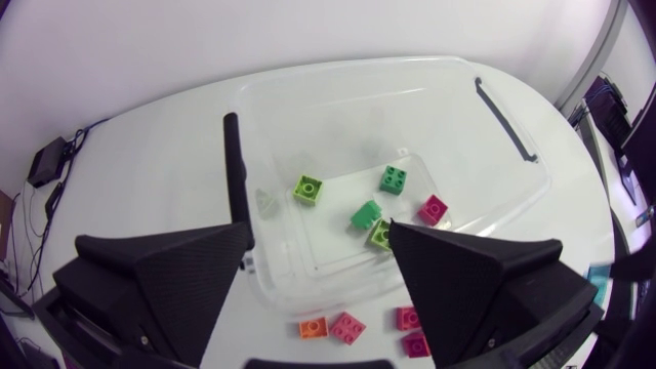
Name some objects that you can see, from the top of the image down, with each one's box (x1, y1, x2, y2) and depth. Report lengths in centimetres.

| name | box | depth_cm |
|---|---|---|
| clear plastic container | [234, 57, 550, 320] | 27.2 |
| green toy block | [379, 166, 406, 195] | 31.8 |
| green toy block | [293, 175, 323, 206] | 31.6 |
| red toy block | [417, 195, 448, 227] | 29.4 |
| green toy block | [351, 200, 381, 230] | 28.5 |
| green toy block | [368, 219, 391, 251] | 27.8 |
| red toy block | [397, 306, 420, 331] | 22.2 |
| red toy block | [330, 313, 366, 345] | 22.2 |
| red toy block | [299, 317, 328, 339] | 22.3 |
| red toy block | [402, 332, 430, 358] | 20.3 |

